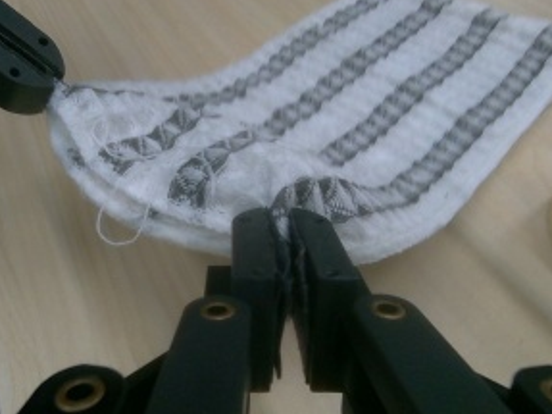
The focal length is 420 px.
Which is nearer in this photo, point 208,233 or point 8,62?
point 208,233

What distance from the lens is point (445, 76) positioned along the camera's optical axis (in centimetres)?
23.6

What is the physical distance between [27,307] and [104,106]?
3.37 inches

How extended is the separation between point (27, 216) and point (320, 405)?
146 millimetres

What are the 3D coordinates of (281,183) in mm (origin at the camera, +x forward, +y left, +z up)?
(120, -1, 7)

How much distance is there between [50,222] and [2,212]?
2.5cm

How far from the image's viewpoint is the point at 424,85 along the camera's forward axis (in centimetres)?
23.1

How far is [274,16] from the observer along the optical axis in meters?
0.263

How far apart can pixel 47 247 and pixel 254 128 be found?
0.362ft

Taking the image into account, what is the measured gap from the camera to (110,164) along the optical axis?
12.3 centimetres

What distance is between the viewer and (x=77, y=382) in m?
0.052

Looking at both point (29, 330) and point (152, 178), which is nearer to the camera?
point (152, 178)

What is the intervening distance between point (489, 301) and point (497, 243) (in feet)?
0.089

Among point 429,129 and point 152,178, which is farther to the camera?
point 429,129

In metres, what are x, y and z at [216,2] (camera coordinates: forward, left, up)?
(0.270, 0.039, 0.133)

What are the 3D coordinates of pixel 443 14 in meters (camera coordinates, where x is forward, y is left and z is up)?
(0.268, -0.102, 0.118)

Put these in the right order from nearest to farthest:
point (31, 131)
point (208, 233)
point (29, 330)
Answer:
point (208, 233)
point (29, 330)
point (31, 131)

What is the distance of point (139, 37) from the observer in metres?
0.249

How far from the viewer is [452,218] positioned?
18.4 cm

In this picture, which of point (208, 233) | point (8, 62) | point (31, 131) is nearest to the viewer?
point (208, 233)

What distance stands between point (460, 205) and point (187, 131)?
0.401ft

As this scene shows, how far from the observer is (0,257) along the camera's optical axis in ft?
0.549

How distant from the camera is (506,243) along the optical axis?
7.07 inches
